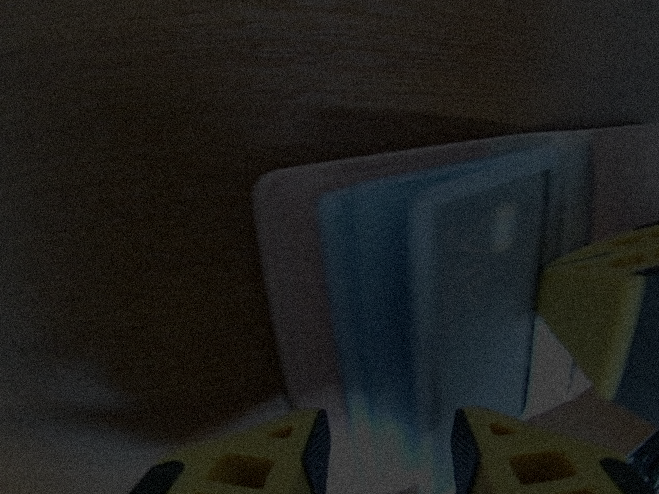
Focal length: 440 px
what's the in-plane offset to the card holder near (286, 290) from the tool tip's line 3 centimetres left / 3 centimetres up
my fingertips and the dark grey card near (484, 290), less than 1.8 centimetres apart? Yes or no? no
